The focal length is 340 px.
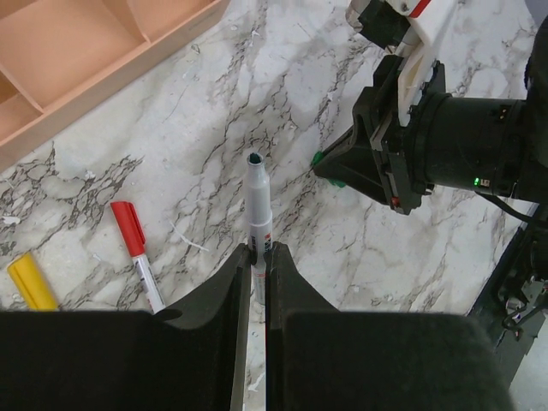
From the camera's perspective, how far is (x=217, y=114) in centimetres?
28.0

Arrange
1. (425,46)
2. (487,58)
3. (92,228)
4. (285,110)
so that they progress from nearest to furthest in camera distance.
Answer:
(425,46) → (92,228) → (285,110) → (487,58)

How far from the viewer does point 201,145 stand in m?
0.27

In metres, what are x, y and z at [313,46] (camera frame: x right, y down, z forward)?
(0.035, -0.158, 0.323)

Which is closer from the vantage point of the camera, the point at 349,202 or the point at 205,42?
the point at 205,42

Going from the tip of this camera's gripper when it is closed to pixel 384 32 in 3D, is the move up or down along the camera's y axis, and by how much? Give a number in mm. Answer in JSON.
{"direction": "up", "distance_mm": 106}

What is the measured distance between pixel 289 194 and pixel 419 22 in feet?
0.59

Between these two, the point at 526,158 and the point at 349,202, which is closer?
the point at 526,158

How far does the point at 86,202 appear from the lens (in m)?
0.24

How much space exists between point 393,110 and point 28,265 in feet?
0.81

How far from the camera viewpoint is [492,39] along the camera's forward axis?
44.4 cm

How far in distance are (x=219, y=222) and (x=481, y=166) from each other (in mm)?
190

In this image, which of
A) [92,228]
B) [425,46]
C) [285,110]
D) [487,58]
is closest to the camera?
[425,46]

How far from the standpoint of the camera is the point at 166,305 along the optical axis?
25.9 centimetres

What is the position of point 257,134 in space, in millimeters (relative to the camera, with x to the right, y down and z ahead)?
(-17, -66, 295)

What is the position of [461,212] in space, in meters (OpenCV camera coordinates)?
(0.225, 0.003, 0.407)

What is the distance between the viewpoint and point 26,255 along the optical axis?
21.6 centimetres

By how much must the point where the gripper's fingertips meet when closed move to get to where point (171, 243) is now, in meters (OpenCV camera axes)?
(-0.075, 0.008, 0.113)

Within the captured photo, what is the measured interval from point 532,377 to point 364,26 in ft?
1.73

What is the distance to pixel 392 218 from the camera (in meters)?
0.36

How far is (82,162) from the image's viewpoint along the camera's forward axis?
0.24 m

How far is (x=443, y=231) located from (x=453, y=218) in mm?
24

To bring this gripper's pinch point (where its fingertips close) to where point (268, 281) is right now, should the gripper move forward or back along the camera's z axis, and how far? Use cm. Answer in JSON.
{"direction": "back", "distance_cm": 4.8}

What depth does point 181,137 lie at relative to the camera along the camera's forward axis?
26.7 centimetres

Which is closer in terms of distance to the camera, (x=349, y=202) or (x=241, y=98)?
(x=241, y=98)

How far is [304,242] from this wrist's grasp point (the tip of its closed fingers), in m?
0.17

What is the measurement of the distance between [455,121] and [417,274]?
8.79 inches
